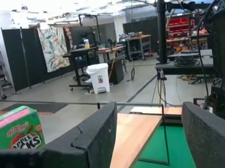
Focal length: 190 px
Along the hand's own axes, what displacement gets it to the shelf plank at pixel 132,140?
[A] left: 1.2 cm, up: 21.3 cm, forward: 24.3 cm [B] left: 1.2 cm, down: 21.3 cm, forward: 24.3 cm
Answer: [B]
